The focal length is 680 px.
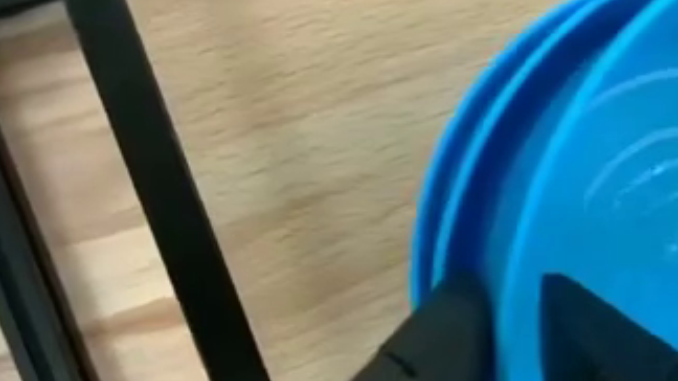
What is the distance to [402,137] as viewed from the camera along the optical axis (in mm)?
174

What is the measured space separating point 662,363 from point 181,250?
0.101 meters

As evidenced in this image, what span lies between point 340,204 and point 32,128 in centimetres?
22.2

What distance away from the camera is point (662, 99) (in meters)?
0.124

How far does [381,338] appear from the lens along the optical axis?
0.586 ft

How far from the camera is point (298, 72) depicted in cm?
17.4

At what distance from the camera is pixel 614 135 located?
125mm

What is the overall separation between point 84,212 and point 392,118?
0.220 m

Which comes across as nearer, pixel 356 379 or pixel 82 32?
pixel 356 379

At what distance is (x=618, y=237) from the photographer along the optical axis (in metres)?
0.130

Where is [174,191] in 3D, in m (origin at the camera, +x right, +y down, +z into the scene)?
(-0.032, 0.000, 0.145)

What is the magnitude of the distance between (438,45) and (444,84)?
0.034ft

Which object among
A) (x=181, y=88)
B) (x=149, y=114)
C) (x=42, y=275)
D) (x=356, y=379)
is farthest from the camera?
(x=42, y=275)

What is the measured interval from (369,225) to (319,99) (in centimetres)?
3.4

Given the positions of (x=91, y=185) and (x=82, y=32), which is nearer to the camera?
(x=82, y=32)

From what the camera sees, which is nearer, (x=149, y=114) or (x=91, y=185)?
(x=149, y=114)

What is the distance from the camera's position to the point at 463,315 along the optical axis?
8.5cm

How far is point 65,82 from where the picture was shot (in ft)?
1.124

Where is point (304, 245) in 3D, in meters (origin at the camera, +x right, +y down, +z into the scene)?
(-0.008, 0.014, 0.177)

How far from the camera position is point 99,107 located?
34.0 cm

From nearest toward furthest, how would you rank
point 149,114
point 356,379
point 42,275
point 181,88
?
point 356,379, point 149,114, point 181,88, point 42,275

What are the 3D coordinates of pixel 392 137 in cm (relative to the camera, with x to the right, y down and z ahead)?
(1.4, -1.4, 17.4)

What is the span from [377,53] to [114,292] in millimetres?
227
